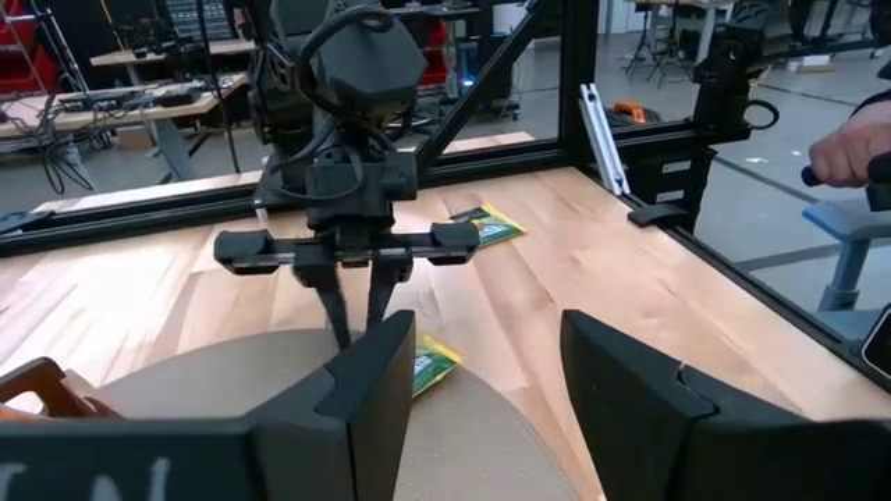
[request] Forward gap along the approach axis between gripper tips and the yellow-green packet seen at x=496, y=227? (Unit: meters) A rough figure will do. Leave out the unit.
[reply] 0.36
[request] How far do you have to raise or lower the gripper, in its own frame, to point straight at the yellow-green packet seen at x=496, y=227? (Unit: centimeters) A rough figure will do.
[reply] down: 8
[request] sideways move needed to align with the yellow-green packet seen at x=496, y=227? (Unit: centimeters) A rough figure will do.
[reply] right: 4
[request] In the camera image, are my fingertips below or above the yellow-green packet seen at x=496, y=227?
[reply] below
